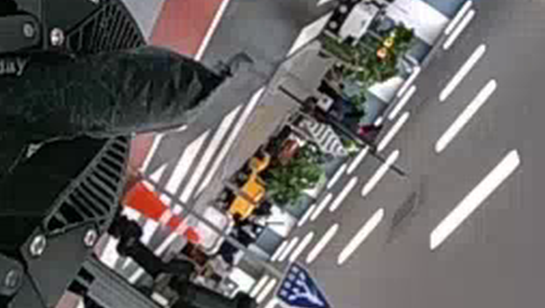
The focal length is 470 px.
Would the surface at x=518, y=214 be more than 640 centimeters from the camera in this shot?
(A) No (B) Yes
A
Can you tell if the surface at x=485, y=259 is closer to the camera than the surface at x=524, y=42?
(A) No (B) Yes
B
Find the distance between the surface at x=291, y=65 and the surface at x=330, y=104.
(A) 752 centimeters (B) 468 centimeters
B
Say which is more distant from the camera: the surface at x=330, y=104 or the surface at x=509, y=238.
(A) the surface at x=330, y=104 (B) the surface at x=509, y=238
A
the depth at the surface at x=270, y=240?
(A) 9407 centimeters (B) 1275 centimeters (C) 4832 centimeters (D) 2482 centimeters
B
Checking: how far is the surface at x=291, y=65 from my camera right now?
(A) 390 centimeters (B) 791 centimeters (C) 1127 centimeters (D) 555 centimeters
B
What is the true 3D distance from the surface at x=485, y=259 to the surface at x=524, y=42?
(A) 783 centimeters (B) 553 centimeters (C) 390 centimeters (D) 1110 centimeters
C
